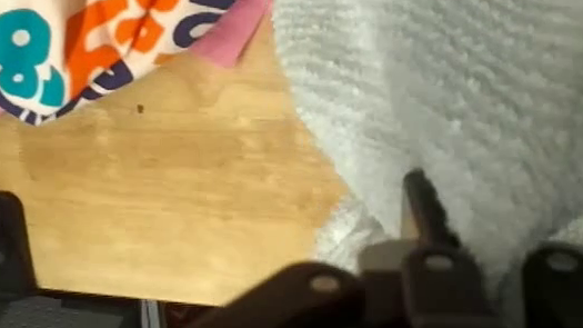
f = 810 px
Query: I'd like the distance from the camera to the point at x=563, y=77. Measure in cm. Number only.
Result: 14.3
Query: Camera distance of the point at x=188, y=255 (cm)? Number only.
Result: 57.3
Query: Tell me the distance from the camera to the point at x=220, y=259. Measure in cm. Number only.
Result: 56.8
Query: Give the depth of the point at x=208, y=207 relative to the camera. Measure in cm. Number only.
Result: 55.2
Query: Tell me how far into the scene the point at x=454, y=280 sits, measured from the camera. Measure in cm. Number only.
Result: 12.2
Query: Camera-to-point at x=239, y=239 range (cm)? Number only.
Result: 55.8
